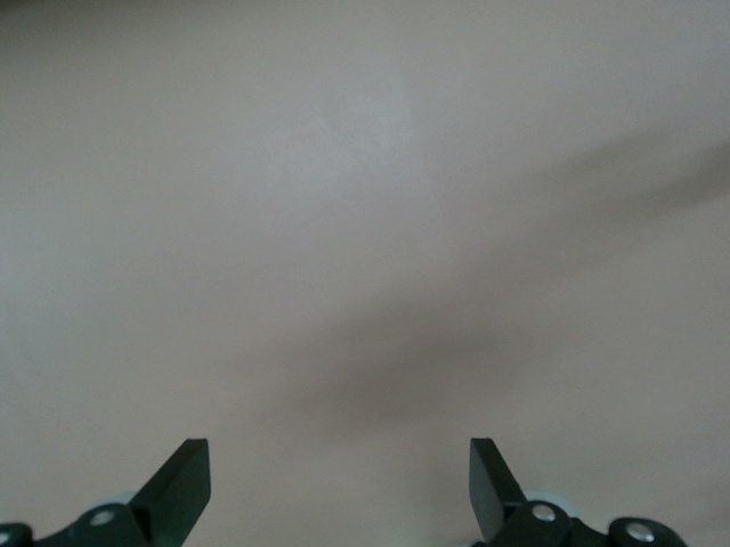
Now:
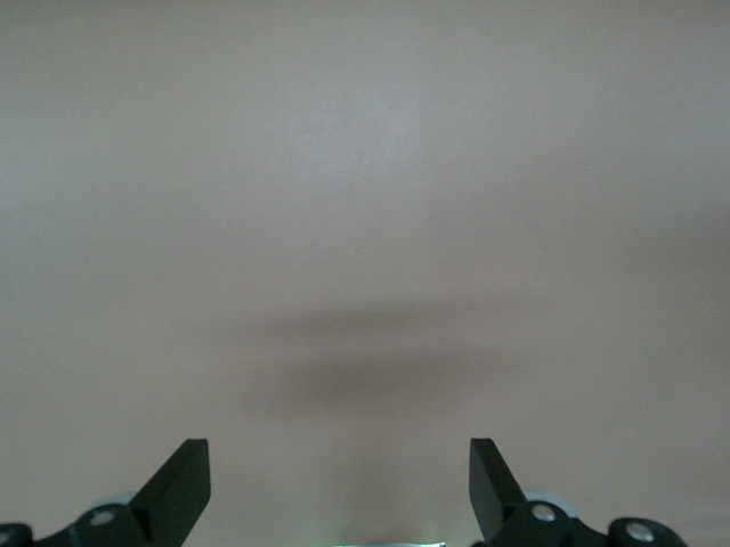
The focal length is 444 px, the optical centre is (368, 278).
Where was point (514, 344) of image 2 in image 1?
[569, 301]
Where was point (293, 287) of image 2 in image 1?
[327, 307]
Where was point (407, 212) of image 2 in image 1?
[421, 198]
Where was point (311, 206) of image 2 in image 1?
[323, 220]
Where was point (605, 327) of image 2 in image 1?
[657, 257]
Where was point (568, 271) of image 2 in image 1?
[603, 211]
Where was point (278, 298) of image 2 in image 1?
[315, 321]
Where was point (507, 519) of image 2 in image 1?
on the gripper
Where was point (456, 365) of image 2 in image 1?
[515, 339]
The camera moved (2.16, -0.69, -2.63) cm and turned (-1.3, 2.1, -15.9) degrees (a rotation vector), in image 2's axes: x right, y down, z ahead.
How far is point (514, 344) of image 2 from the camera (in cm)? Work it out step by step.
Match in image 1: (569, 301)
Lens distortion: small
With the camera's turn undone = (569, 301) rotated by (1.3, -2.1, 15.9) degrees = (537, 342)
Disparity in x = 537 - 514 = 23 px
Pixels from centre = 537 - 368 = 169 px
Depth = (focal length * move right - pixels from centre * move ahead) / disparity = (444 * 2.16 - 169 * (-2.63)) / 23 = (959.04 - (-444.47)) / 23 = 1403.51 / 23 = 61.0 cm
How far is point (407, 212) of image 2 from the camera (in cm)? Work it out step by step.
Match in image 1: (421, 198)
Lens distortion: small
With the camera's turn undone = (421, 198) rotated by (1.3, -2.1, 15.9) degrees = (426, 203)
Disparity in x = 426 - 407 = 19 px
Pixels from centre = 426 - 368 = 58 px
Depth = (focal length * move right - pixels from centre * move ahead) / disparity = (444 * 2.16 - 58 * (-2.63)) / 19 = (959.04 - (-152.54)) / 19 = 1111.58 / 19 = 58.5 cm
